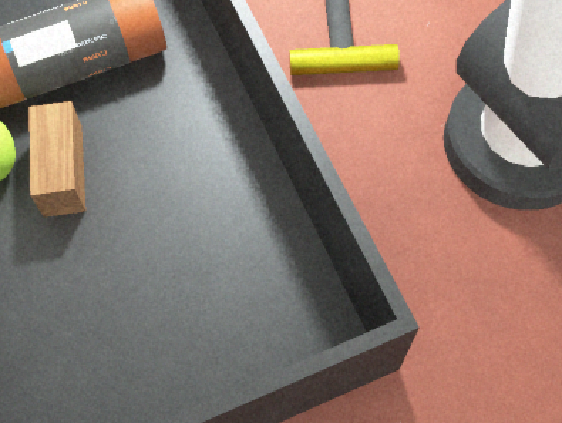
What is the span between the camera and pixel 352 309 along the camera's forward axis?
29.11 inches

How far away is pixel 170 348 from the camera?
0.72 metres

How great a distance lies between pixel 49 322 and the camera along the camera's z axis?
0.73 m

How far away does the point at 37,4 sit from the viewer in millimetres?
886

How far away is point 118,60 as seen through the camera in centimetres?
81.2

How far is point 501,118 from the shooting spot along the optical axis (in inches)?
27.98
